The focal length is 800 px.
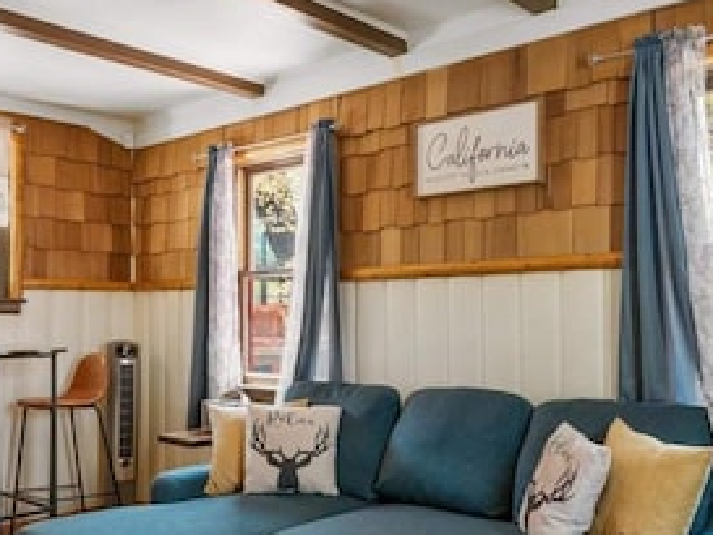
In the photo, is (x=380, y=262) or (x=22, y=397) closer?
(x=380, y=262)

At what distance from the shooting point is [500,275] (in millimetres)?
3415

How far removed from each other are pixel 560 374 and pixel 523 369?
182 mm

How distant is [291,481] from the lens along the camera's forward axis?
3.37m

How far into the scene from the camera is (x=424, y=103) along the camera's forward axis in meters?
3.80

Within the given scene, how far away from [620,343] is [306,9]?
1840 millimetres

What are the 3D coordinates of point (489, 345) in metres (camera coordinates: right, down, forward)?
(0.59, 0.35, 3.43)

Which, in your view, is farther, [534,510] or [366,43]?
[366,43]

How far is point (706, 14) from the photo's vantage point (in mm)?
2888

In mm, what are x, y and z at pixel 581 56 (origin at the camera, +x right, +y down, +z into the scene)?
(892, -820, 3213)

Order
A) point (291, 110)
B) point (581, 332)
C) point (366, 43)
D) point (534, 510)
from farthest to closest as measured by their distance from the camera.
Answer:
point (291, 110)
point (366, 43)
point (581, 332)
point (534, 510)

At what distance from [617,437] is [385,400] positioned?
1.26 metres

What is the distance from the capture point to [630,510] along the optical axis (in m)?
2.27

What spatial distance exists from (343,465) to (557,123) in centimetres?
169

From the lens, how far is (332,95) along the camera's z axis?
14.0ft

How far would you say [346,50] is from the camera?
4130mm

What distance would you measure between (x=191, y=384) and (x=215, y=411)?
0.98 m

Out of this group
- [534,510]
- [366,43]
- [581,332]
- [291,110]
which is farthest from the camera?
[291,110]

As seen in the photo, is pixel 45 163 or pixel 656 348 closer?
pixel 656 348

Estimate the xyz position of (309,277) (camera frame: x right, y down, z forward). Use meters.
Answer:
(-0.22, 0.07, 4.04)

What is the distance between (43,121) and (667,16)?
12.1ft

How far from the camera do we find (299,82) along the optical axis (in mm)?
4474

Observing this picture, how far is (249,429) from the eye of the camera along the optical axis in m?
3.51
